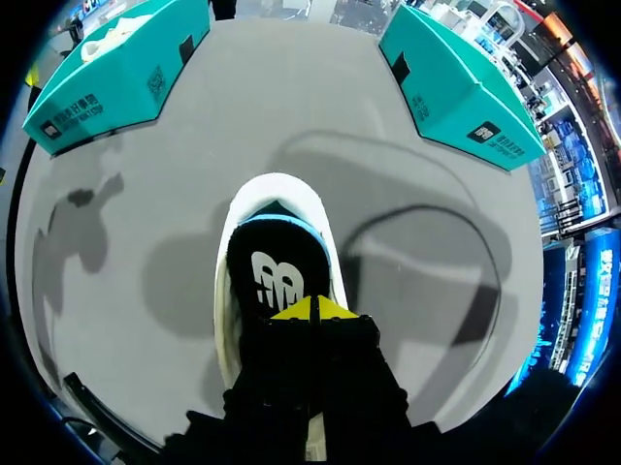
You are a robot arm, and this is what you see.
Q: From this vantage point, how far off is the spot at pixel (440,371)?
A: Approximately 204mm.
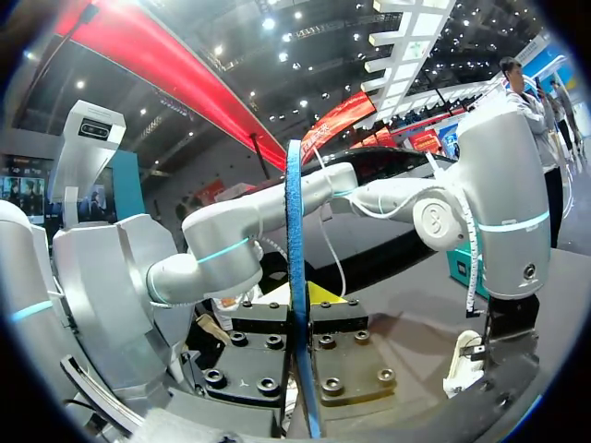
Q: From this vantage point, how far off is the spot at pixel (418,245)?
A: Approximately 2401mm.
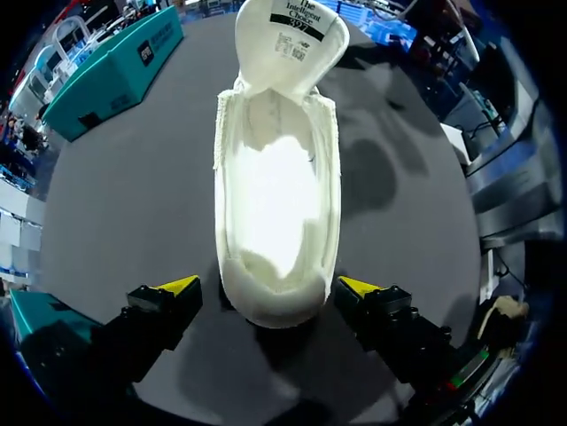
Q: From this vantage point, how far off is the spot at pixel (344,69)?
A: Approximately 274mm.
